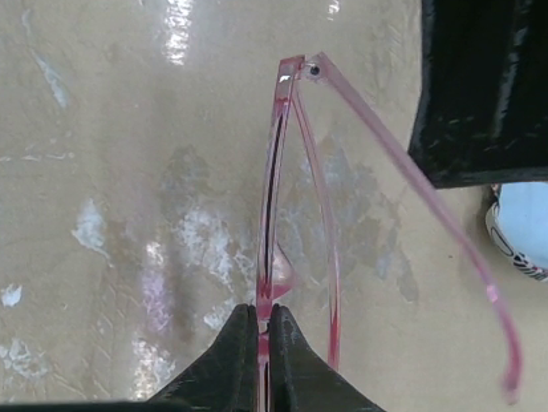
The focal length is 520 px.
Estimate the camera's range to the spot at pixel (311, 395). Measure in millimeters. Around 81 millimeters
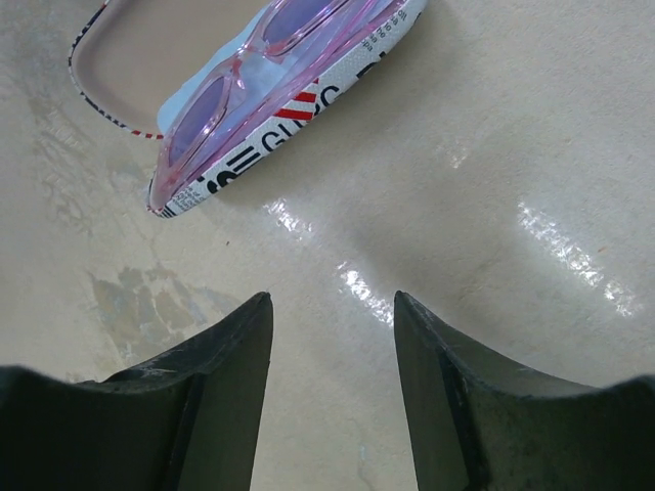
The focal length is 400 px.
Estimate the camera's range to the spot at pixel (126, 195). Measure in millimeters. Around 250 millimeters
